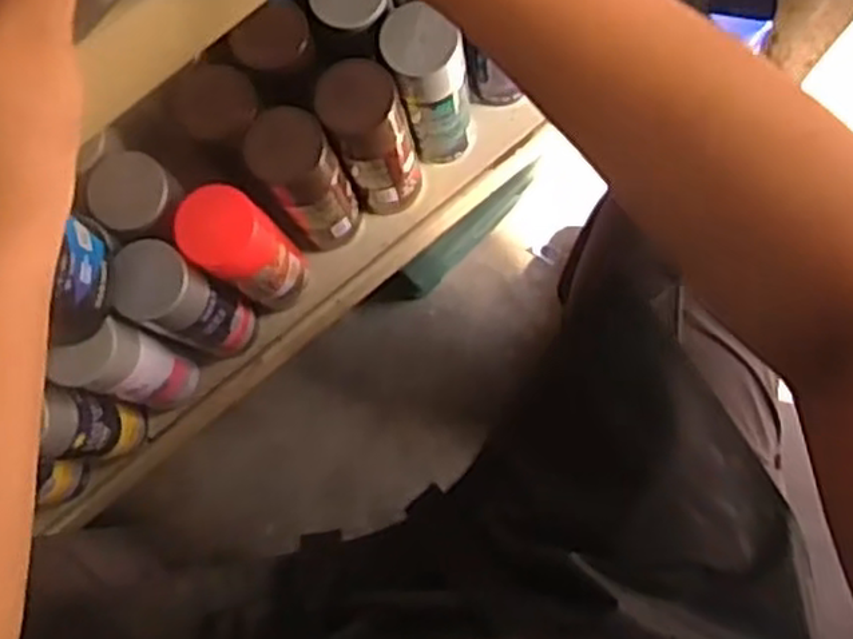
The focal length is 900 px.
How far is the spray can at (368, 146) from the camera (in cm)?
76.9
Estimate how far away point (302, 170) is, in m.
0.73
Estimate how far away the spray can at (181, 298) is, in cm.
75.0
